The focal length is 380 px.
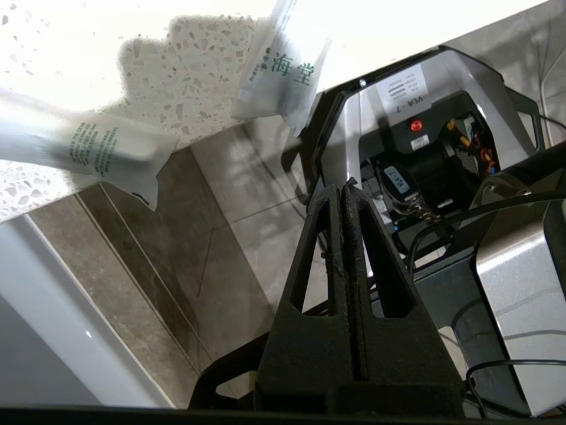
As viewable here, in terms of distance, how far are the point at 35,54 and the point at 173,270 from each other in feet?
1.651

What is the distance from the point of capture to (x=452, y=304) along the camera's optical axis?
25.8 centimetres

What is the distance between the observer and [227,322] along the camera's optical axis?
2.700 feet

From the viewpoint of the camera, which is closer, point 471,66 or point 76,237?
point 76,237

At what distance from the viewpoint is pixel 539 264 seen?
0.246 m

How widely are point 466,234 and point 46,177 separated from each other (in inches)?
10.40

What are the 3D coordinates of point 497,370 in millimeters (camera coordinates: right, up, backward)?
(157, -116, -269)

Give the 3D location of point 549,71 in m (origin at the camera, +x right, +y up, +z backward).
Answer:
(0.744, 0.393, -1.021)

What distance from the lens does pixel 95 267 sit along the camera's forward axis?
495 millimetres

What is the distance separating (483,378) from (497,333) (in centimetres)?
4.0

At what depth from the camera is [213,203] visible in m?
1.077

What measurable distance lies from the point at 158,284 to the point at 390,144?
0.568m

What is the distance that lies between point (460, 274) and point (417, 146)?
665 millimetres

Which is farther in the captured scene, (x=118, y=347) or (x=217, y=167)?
(x=217, y=167)

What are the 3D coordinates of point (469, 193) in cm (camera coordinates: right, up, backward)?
(45.9, 4.7, -92.0)

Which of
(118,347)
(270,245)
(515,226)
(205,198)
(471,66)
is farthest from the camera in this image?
(270,245)

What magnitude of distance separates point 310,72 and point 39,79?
120mm

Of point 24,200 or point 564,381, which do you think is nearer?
point 24,200

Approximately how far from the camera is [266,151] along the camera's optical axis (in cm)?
107.5

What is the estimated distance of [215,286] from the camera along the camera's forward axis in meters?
0.839

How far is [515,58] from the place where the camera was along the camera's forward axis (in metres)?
1.000

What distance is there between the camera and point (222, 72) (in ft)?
0.594

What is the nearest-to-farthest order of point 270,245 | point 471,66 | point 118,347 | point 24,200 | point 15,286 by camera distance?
point 24,200 < point 15,286 < point 118,347 < point 471,66 < point 270,245
